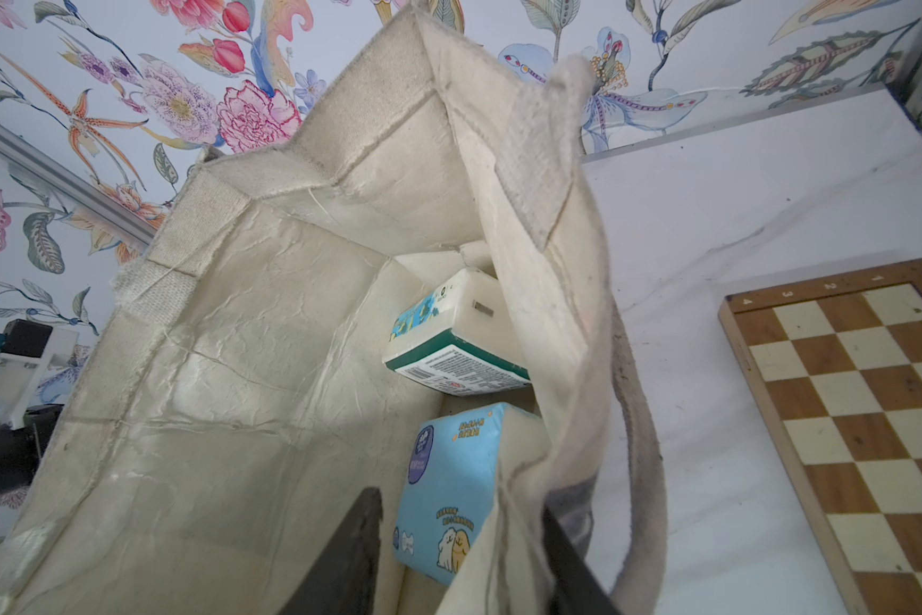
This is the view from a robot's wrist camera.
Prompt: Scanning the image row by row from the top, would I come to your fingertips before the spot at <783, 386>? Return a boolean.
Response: False.

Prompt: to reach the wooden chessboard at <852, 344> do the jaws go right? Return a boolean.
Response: true

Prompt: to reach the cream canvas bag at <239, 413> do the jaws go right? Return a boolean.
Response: false

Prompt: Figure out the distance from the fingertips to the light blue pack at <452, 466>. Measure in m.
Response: I'd put it at 0.157 metres.

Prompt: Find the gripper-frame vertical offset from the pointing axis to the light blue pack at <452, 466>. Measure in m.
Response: It's 0.112 metres down.

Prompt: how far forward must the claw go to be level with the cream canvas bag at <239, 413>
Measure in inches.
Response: Estimated 5.6 inches.

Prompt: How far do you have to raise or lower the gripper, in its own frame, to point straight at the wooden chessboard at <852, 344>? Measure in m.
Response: You'd move 0.043 metres down.

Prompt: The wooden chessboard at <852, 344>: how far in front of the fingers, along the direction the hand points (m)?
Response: Roughly 0.147 metres ahead of the tips.

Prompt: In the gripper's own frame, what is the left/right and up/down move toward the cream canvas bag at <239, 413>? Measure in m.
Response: Move 0.156 metres left and 0.098 metres down.

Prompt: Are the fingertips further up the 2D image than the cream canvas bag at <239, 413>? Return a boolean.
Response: False.

